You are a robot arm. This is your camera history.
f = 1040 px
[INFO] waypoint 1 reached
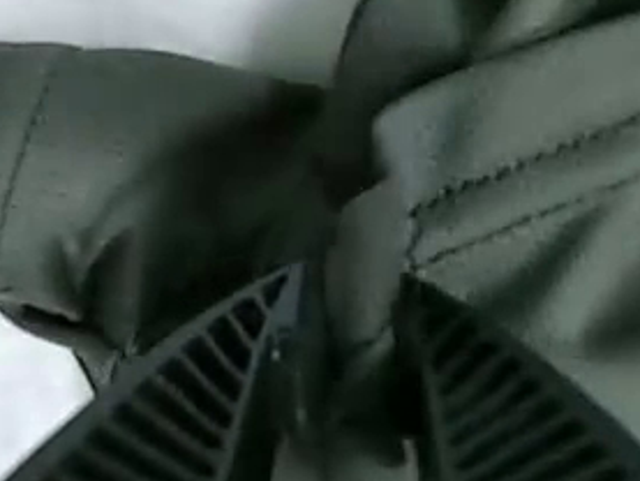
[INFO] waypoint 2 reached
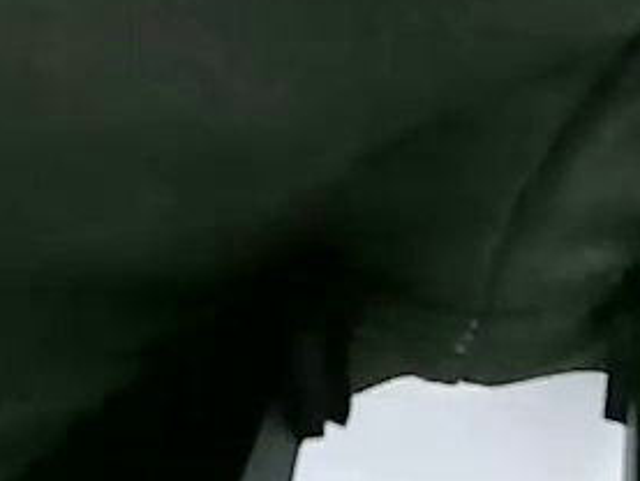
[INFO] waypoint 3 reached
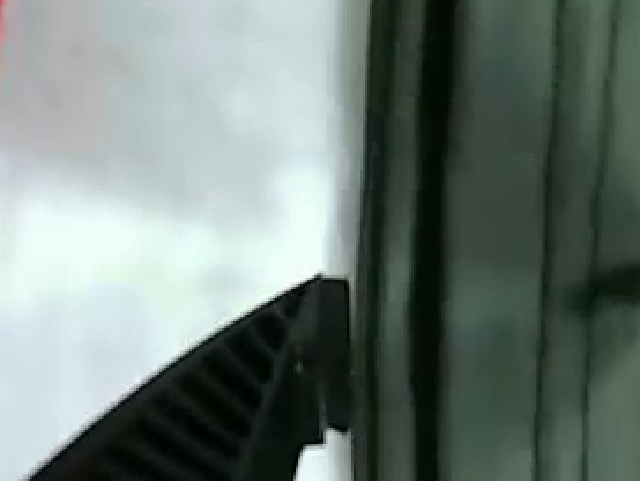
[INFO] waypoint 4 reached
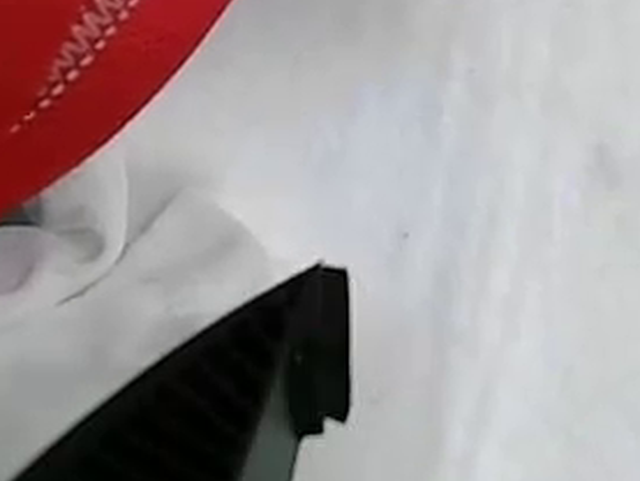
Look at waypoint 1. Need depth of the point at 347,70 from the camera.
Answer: 14.9 cm
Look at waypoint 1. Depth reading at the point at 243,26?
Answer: 15.4 cm
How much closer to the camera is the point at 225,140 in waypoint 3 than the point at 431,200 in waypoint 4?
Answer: 6.8 cm
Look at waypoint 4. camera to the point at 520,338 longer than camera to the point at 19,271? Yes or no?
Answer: yes
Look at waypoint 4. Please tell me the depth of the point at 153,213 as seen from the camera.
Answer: 20.8 cm
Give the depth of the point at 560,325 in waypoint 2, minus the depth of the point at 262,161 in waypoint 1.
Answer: -2.4 cm
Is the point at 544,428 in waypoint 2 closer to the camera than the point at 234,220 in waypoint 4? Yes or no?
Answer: yes
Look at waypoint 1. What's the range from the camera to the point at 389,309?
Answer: 13.0 cm
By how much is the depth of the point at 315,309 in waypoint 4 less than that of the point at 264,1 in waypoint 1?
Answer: 2.7 cm
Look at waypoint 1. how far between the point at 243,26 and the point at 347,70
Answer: 1.8 cm
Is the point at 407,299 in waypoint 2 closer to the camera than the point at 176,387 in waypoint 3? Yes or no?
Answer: no
